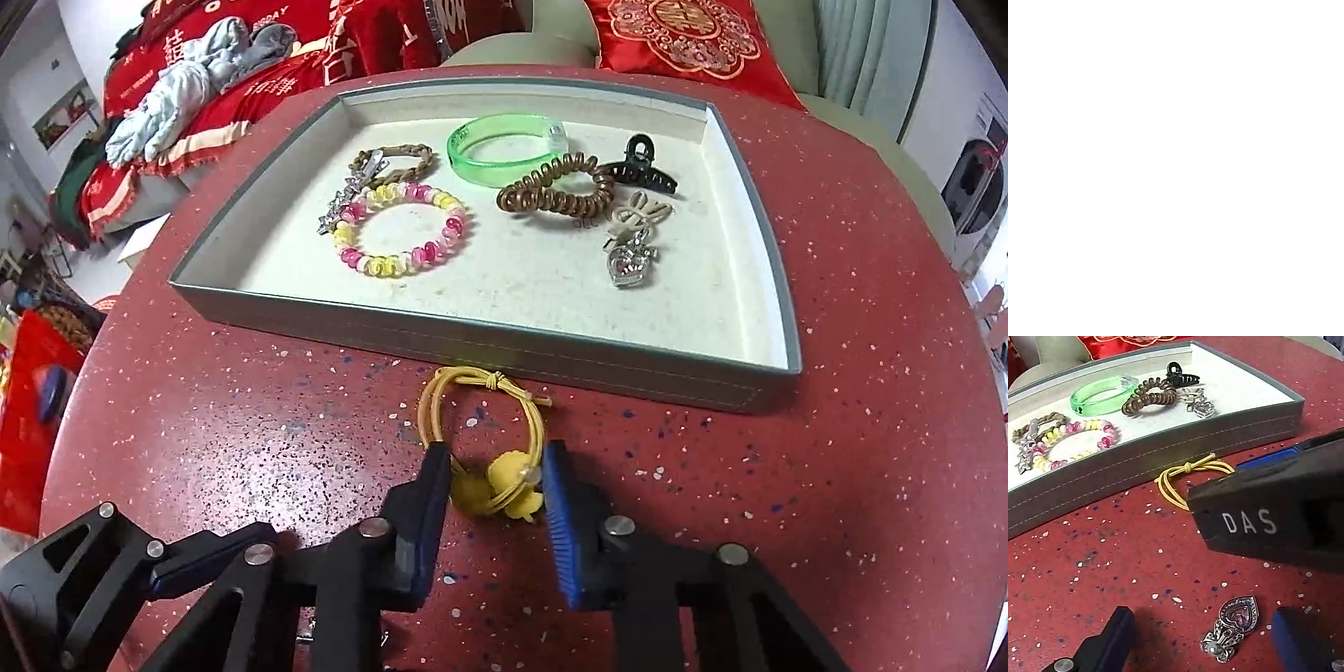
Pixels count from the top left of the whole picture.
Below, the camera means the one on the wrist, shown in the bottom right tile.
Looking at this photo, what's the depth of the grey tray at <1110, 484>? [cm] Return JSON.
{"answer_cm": 16.5}
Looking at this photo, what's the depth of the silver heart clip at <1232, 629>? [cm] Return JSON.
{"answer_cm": 11.9}
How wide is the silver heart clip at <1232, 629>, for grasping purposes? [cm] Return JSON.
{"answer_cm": 1.6}
